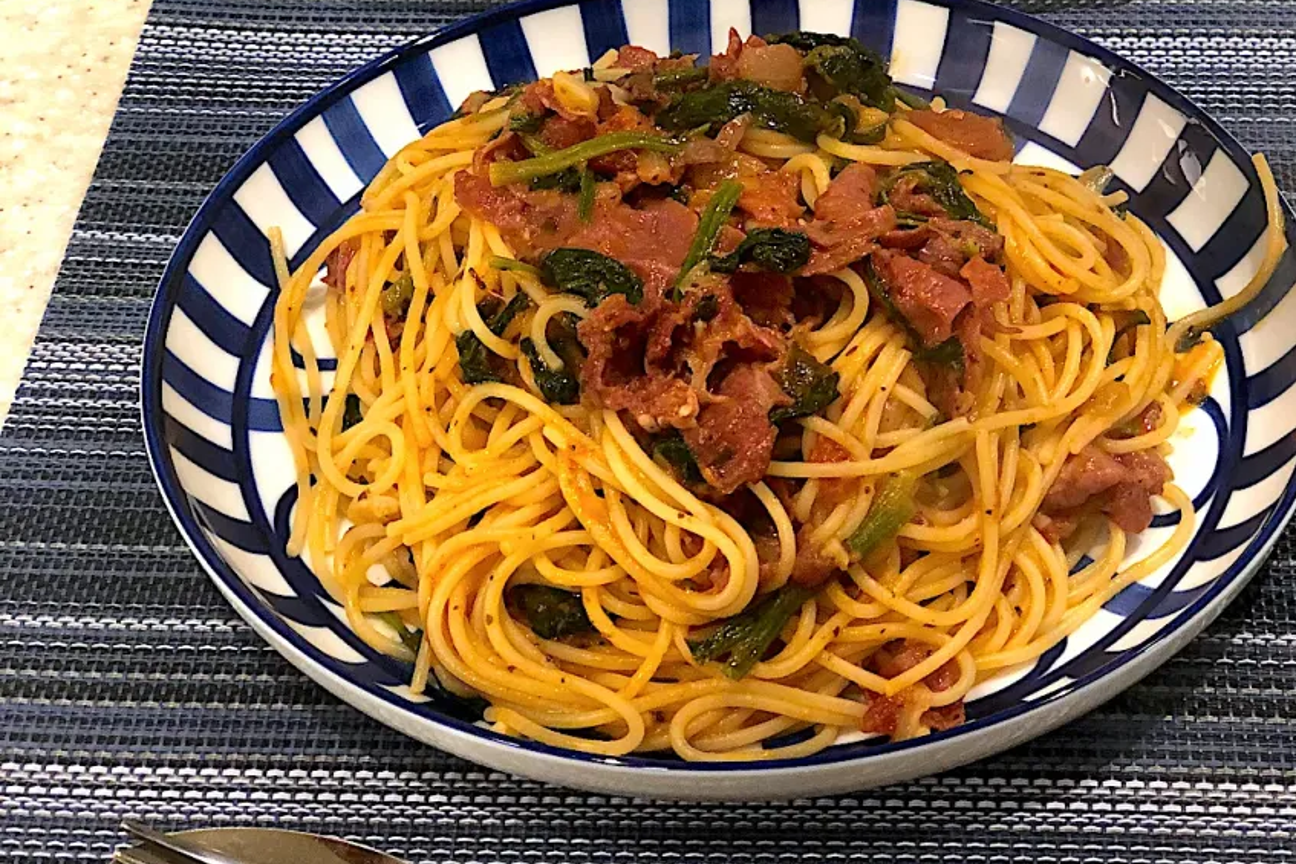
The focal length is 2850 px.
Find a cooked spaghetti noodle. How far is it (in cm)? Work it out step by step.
Location: (729, 407)
Edge pixels: (282, 416), (1208, 384)
Size in pixels = √((1208 - 282)² + (416 - 384)²) = 927 px
Physical size ≈ 18.7 cm
Distance from the camera = focal length · physical size / size in pixels = 2850 · 18.7 / 927 = 57.5 cm
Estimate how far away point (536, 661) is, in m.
0.56
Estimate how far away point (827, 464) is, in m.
0.56
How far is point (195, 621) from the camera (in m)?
0.59
